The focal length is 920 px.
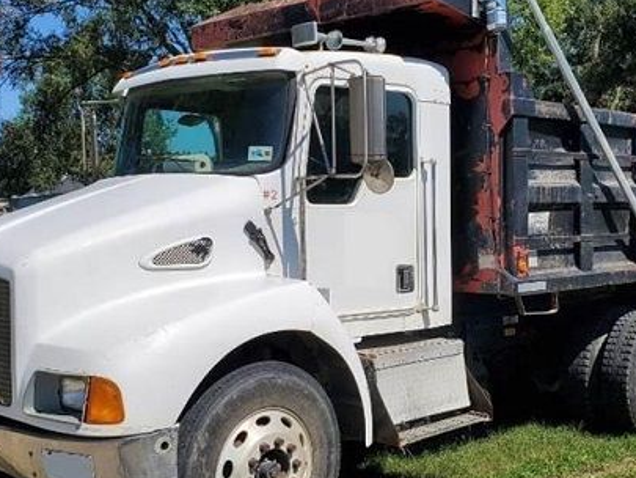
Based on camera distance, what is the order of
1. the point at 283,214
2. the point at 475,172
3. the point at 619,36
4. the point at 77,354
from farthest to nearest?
the point at 619,36 > the point at 475,172 > the point at 283,214 > the point at 77,354

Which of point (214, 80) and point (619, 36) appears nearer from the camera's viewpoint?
point (214, 80)

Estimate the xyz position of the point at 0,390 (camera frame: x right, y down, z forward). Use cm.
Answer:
(-147, 71, 440)

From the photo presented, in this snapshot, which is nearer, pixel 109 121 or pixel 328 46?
pixel 328 46

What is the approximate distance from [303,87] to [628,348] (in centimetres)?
318

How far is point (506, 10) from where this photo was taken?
590cm

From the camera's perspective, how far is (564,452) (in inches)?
244

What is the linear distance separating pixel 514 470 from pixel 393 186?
6.65 ft

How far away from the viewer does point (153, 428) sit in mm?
4097

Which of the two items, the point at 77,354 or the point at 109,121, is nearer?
the point at 77,354

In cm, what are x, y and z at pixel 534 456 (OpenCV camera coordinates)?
(148, 149, 612)

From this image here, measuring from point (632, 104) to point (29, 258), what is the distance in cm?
2866

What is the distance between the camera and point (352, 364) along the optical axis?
493 cm

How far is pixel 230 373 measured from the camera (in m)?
4.51

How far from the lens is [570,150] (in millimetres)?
6342

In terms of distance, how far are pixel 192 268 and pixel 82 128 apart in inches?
87.9

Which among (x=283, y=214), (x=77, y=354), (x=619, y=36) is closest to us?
(x=77, y=354)

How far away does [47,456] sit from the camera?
4.15 meters

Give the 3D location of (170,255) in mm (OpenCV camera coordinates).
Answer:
(-717, 84, 4599)

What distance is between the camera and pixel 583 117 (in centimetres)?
625

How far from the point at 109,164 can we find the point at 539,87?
15.1 metres

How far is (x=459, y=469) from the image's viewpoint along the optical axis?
5942 millimetres

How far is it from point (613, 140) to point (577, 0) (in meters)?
14.9
